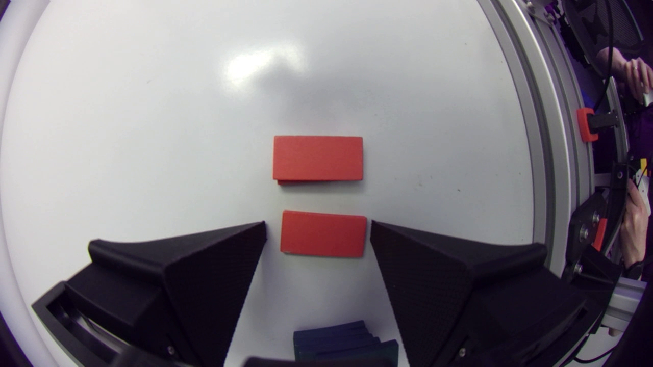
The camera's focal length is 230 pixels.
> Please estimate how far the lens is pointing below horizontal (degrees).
86
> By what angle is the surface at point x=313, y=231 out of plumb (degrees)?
88
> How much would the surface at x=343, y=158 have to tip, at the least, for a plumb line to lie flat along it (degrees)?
89
